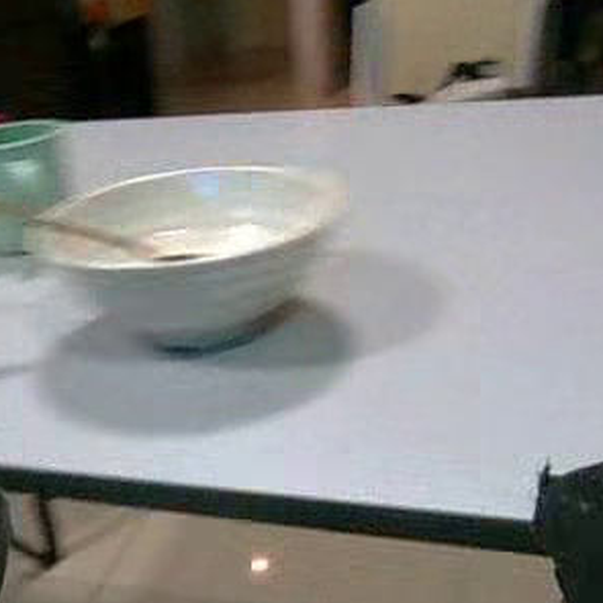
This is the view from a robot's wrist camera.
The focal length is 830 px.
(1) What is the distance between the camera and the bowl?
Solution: The depth is 45.8 cm.
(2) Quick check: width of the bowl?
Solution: 11.8 cm
